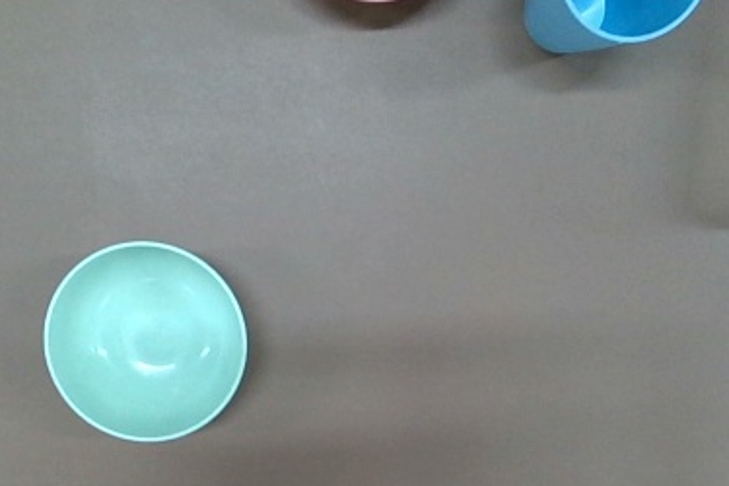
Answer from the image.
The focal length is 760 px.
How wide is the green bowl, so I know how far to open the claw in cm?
13.6 centimetres.
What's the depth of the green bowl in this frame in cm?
54.3 centimetres.
